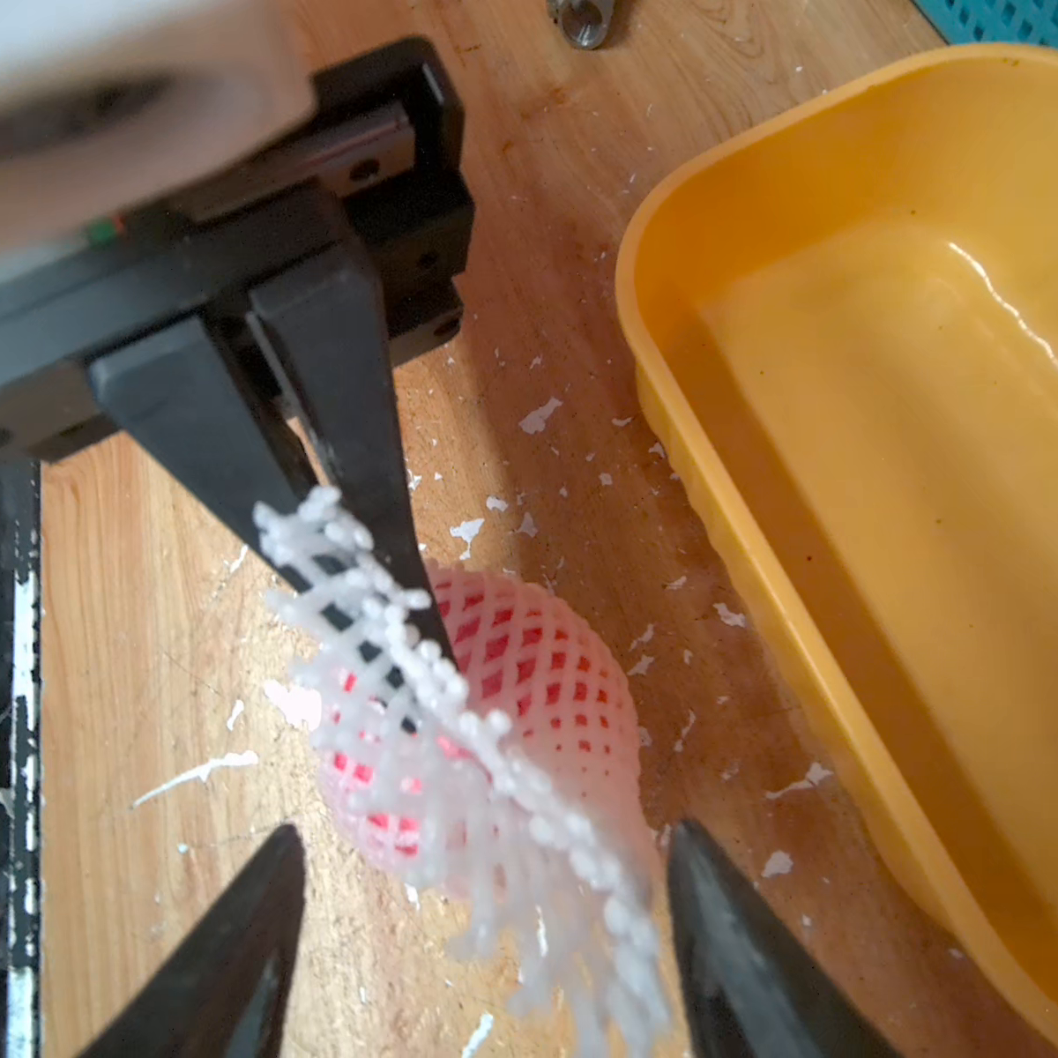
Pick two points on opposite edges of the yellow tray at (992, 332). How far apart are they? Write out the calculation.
Real size ≈ 24.5 cm
Edges: (985, 46), (985, 972)
Size in the image = 972 - 46 = 926 px
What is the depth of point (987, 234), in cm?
22.6
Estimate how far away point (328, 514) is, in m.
0.10
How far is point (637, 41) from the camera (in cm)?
30.4
